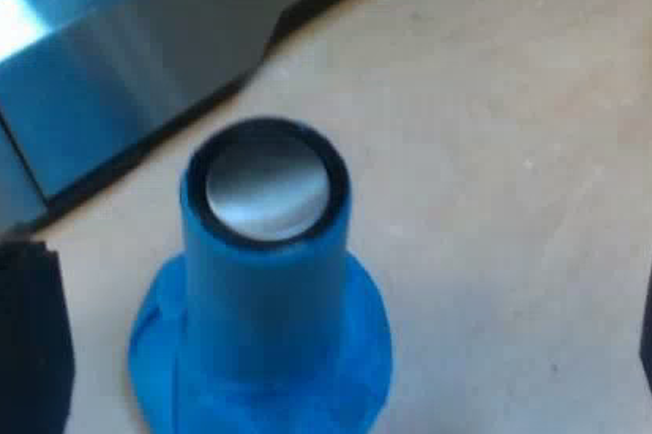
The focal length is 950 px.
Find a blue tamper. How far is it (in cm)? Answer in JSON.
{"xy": [259, 344], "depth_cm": 15.6}
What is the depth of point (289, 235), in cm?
13.5
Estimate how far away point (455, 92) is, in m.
0.240
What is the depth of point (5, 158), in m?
0.181
